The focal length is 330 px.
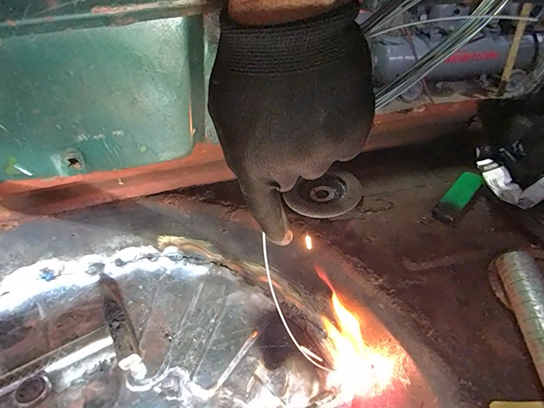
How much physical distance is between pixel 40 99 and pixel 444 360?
396 mm

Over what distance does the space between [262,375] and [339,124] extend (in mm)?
300

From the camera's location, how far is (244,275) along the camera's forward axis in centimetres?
43.2

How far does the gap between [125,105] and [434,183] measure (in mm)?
349

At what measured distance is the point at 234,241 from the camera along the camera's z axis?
41.0cm

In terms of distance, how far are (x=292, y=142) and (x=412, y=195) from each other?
0.246 meters

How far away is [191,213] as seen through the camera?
1.339 ft

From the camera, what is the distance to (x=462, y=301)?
27.6 centimetres

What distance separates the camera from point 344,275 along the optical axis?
31.4 cm

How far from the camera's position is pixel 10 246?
15.93 inches

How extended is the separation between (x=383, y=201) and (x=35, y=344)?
452 mm

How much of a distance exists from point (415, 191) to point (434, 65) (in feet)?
0.597

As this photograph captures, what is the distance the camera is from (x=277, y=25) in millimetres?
167

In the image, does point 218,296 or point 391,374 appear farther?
point 218,296

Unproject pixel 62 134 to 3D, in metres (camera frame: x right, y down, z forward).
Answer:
(-0.204, -0.068, 0.324)

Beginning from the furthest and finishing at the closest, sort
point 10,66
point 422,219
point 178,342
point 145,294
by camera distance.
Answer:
point 145,294 → point 178,342 → point 422,219 → point 10,66

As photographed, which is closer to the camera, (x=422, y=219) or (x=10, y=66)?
(x=10, y=66)

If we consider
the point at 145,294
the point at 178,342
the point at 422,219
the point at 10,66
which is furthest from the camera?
the point at 145,294

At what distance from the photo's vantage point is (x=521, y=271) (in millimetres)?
255

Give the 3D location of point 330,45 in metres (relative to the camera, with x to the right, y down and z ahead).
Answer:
(0.031, -0.083, 0.174)

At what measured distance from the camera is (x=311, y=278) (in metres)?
0.360

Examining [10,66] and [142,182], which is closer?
[10,66]

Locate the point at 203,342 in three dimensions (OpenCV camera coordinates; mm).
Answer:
(-82, 165, 397)
